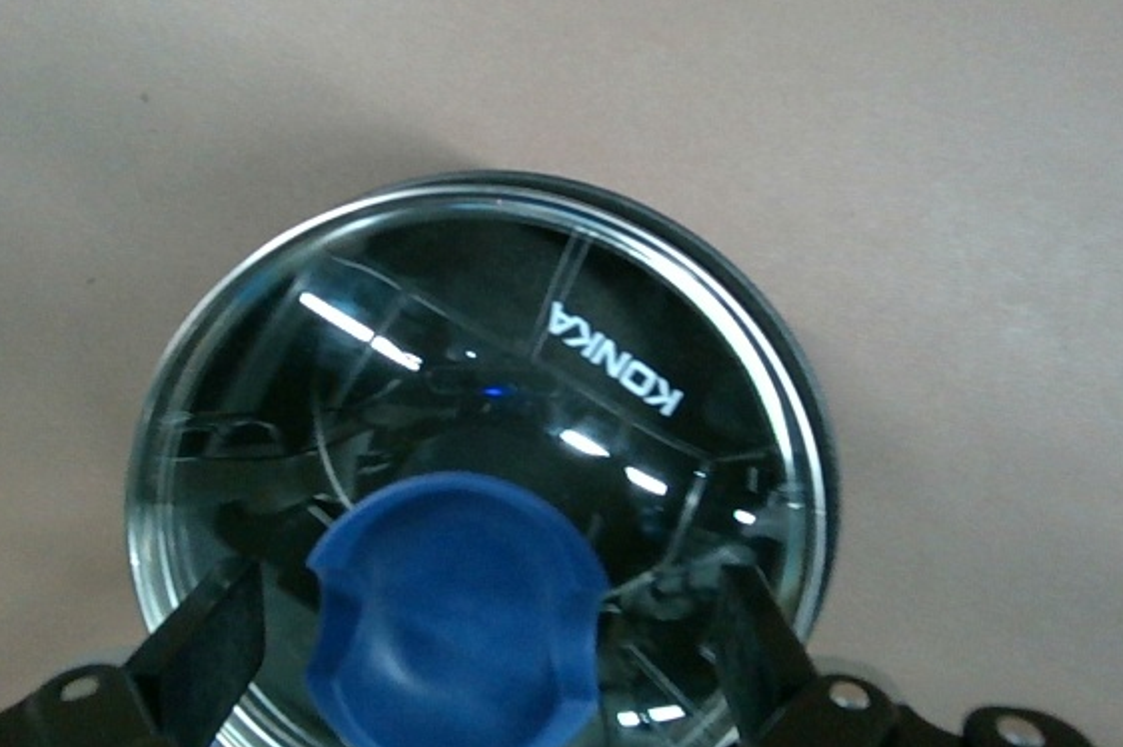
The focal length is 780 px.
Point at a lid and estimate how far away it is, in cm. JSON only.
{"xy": [526, 332], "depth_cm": 20.5}
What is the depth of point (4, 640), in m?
0.298
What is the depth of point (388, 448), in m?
0.208
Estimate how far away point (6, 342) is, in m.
0.278
